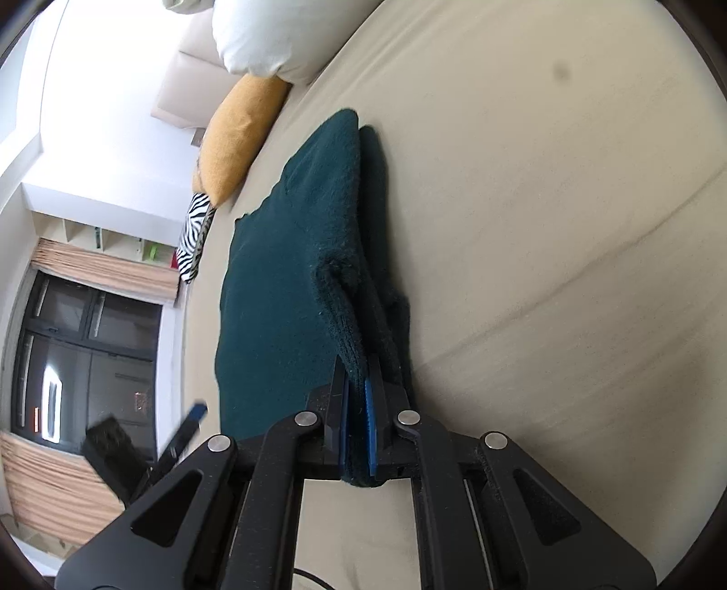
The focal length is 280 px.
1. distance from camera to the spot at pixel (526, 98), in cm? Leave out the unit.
10.5
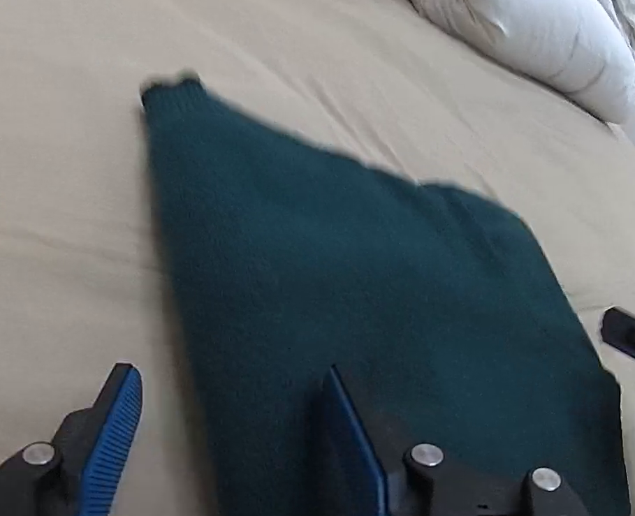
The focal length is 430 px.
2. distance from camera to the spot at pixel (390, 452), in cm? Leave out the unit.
8.1
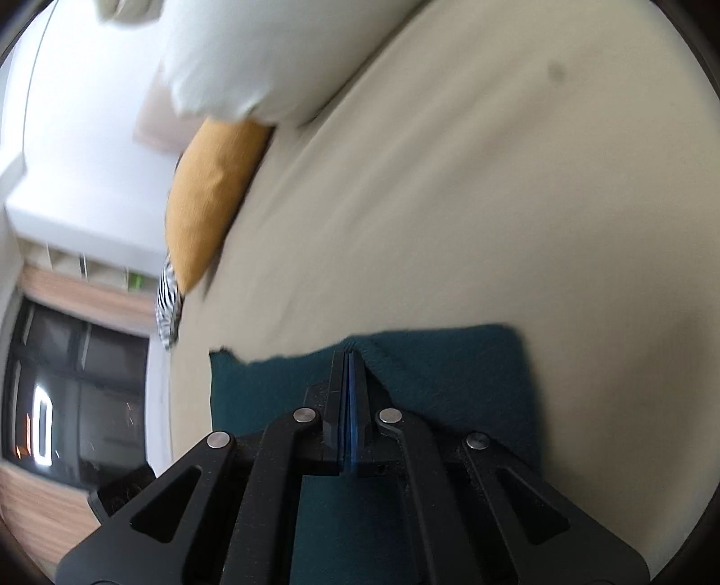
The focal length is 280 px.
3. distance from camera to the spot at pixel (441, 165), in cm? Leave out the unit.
13.1
